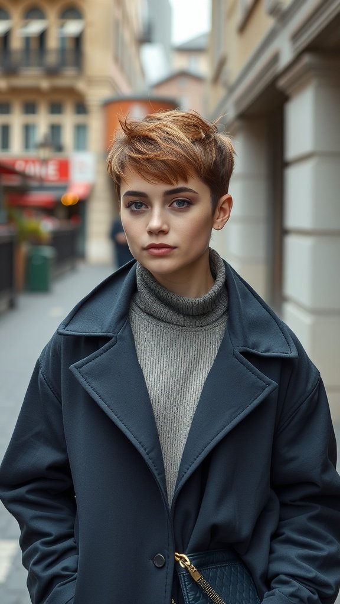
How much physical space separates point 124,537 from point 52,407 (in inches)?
13.5

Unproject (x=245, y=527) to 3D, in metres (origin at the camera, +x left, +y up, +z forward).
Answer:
(-0.16, -0.49, 1.63)

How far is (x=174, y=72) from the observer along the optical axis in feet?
215

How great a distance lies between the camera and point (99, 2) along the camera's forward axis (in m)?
30.5

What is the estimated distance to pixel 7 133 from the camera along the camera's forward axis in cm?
3167

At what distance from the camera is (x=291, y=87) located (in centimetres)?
680

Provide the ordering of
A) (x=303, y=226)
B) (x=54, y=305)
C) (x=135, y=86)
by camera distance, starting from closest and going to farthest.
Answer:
(x=303, y=226), (x=54, y=305), (x=135, y=86)

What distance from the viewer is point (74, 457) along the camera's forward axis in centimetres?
165

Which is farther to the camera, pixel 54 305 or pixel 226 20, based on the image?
pixel 54 305

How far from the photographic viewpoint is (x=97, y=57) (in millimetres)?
31000

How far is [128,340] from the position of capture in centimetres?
168

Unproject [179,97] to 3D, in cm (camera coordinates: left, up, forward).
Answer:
(-85, 1795, 6550)

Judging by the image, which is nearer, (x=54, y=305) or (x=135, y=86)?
(x=54, y=305)

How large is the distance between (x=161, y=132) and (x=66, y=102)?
3086cm

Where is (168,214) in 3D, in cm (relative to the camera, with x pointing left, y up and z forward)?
(0, 18, 159)

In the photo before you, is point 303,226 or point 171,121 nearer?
point 171,121

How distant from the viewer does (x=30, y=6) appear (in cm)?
3058

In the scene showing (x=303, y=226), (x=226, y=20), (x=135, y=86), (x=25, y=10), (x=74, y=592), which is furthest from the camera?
(x=135, y=86)

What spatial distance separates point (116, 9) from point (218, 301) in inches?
1311

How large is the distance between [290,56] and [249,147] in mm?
5123

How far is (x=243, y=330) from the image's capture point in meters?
1.70

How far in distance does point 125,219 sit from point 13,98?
3155cm

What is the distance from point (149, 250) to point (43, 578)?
0.76 m
